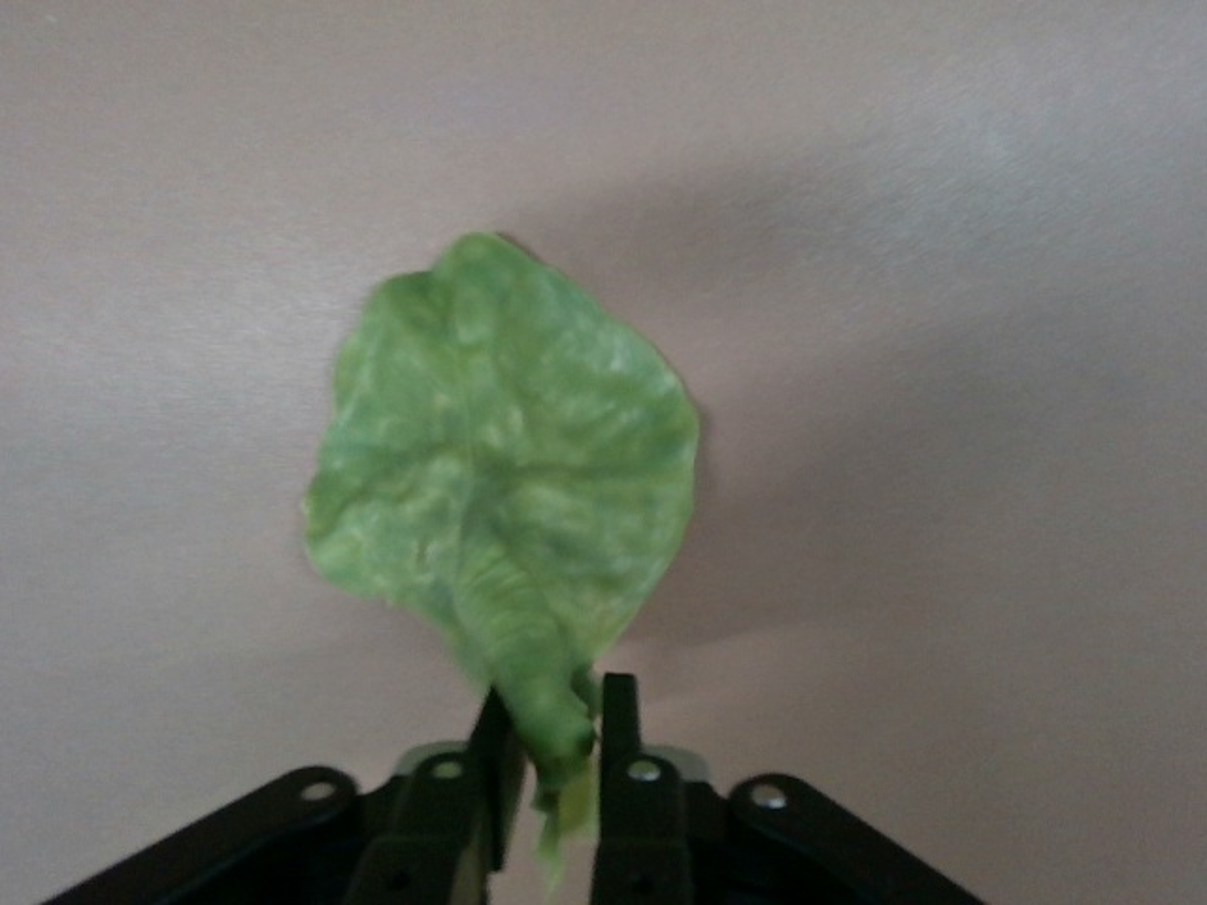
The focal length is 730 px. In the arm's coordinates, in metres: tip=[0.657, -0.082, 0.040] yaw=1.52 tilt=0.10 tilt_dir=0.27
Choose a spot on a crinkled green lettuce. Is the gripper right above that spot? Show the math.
Crinkled green lettuce: pixel (500, 491)
Spot straight below the gripper: (563, 736)
Gap right in the image: about -0.013 m
Gap up in the image: about 0.055 m
Image right, in the arm's axes = (cos(yaw), sin(yaw)) = (cos(1.52), sin(1.52)) = (0.051, 0.999)
Image up, in the arm's axes = (-sin(yaw), cos(yaw)) = (-0.999, 0.051)
Move = gap right * image right + gap up * image up = -0.013 * (0.051, 0.999) + 0.055 * (-0.999, 0.051) = (-0.056, -0.010) m
Target = tip + move = (0.657, -0.082) + (-0.056, -0.010) = (0.601, -0.092) m
Length of the move = sqrt((-0.056)^2 + (-0.010)^2) = 0.057 m
Lined up (within 0.02 m)? 0.057 >= 0.02, so no
